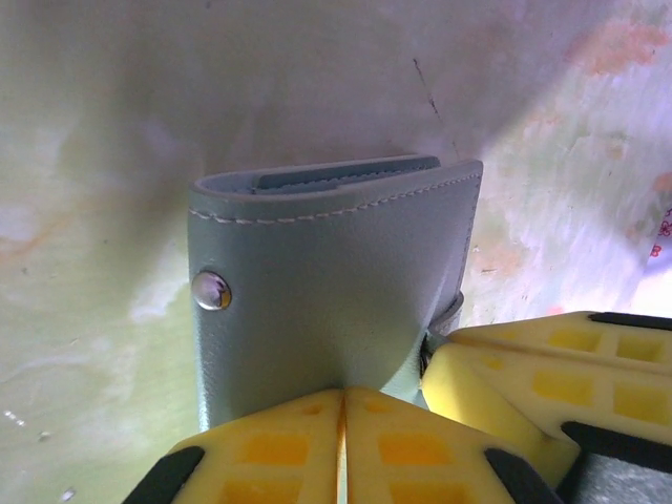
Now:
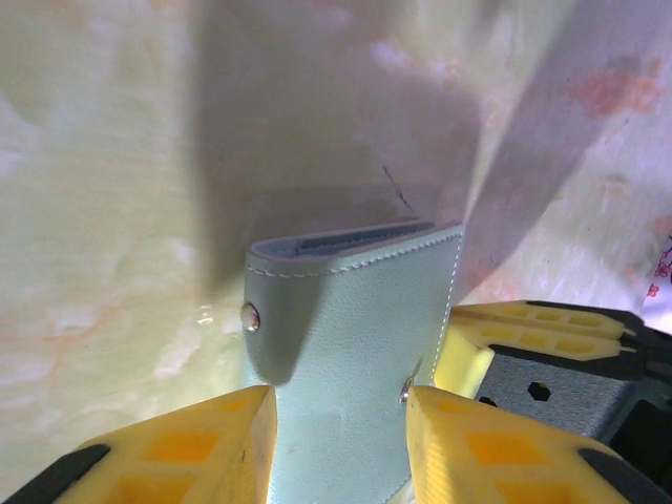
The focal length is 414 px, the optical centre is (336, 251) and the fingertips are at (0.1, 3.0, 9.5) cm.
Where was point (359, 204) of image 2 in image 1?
[385, 106]
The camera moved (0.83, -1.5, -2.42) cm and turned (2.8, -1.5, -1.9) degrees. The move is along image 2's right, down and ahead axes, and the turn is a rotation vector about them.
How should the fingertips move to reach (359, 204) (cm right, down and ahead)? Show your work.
In image 1: (385, 106)
Lens distortion: small
Without the rotation = (385, 106) rotated by (-2.8, 1.5, 1.9) degrees = (400, 130)
Parallax in y = 130 - 204 = -74 px
Pixels from centre = 130 - 251 = -121 px
Depth = (focal length * move down - pixels from centre * move ahead) / parallax = (414 * (-1.5) - (-121) * (-2.42)) / (-74) = (-621 - 292.82) / (-74) = -913.82 / (-74) = 12.3 cm
Right of the camera = (x - centre x) * depth / focal length = (359 - 336) * 12.3 / 414 = 0.7 cm
Down from the camera = (y - centre y) * depth / focal length = (204 - 251) * 12.3 / 414 = -1.4 cm
From the fingertips = (right, down, depth) - fingertips = (0.7, -1.4, 12.3) - (0.1, 3.0, 9.5) = (0.6, -4.4, 2.8) cm
Is that point where the fingertips would close? no
